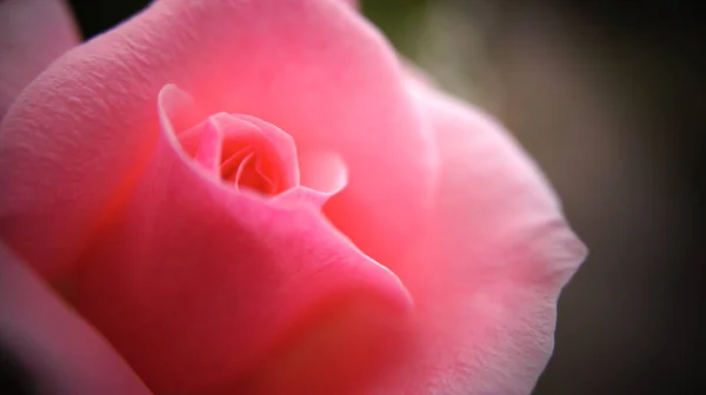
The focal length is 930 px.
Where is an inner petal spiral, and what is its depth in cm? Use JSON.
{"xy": [244, 153], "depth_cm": 11.1}
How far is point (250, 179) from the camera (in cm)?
11.3
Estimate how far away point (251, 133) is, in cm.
10.9
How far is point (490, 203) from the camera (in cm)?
13.6
